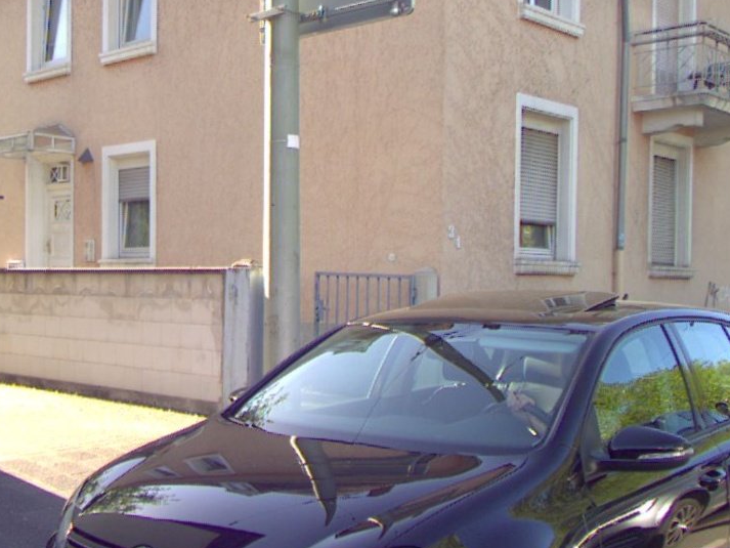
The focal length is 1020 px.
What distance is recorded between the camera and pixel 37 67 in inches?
682

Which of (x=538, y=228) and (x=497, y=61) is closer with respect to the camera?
(x=497, y=61)

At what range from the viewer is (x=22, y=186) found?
17.8m

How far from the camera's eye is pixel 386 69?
13215mm

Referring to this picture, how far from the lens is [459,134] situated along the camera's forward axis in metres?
12.9

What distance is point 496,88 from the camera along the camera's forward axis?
1365 centimetres

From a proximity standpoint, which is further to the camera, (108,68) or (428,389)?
(108,68)

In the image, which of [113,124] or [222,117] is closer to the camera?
[222,117]

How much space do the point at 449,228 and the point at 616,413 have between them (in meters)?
8.43

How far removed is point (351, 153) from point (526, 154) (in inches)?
98.1

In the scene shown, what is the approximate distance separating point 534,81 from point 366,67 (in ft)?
7.88

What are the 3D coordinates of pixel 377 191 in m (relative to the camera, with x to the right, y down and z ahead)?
(0.12, -1.00, 13.30)

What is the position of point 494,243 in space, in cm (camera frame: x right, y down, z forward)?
(154, -37, 1364)

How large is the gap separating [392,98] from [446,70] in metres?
0.78

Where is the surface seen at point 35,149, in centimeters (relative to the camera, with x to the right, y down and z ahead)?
(-586, -218, 1758)

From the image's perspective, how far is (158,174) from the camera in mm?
15606

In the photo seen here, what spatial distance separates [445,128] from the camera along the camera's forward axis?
12784 millimetres

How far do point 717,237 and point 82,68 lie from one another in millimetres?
11314

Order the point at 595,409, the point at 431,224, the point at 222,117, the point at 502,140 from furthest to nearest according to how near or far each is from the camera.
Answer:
the point at 222,117, the point at 502,140, the point at 431,224, the point at 595,409

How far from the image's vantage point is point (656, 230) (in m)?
17.6

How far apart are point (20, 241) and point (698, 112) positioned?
11.2 meters

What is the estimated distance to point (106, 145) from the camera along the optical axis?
16343 mm

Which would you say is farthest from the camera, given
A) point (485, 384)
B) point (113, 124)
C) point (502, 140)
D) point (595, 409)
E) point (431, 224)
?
point (113, 124)
